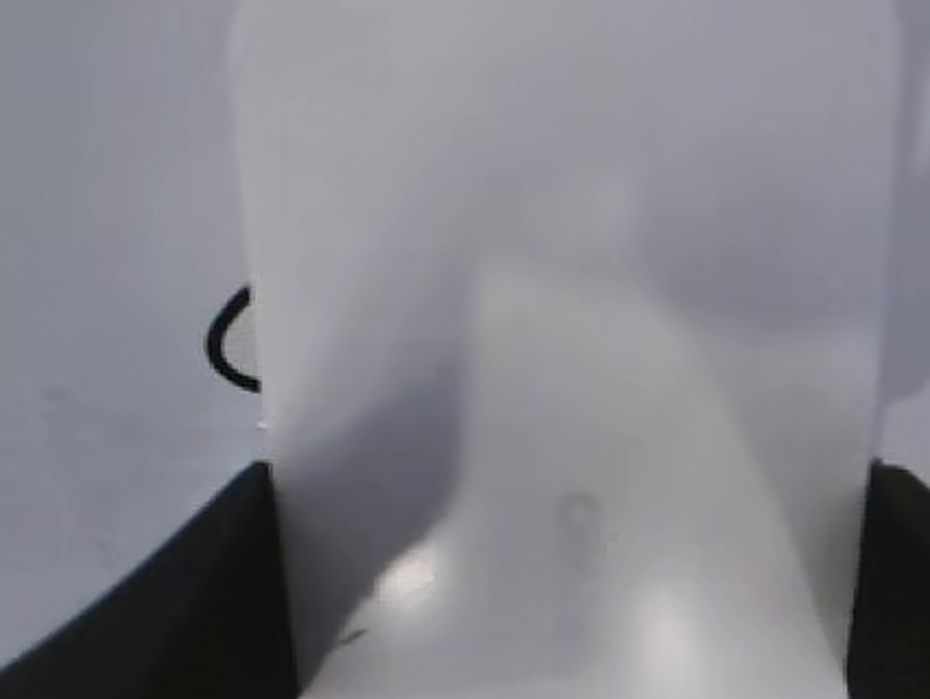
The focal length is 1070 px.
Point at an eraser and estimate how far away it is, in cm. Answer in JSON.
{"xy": [564, 258], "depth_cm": 10.5}
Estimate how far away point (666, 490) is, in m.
0.111
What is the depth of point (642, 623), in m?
0.116
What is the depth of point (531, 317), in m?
0.106
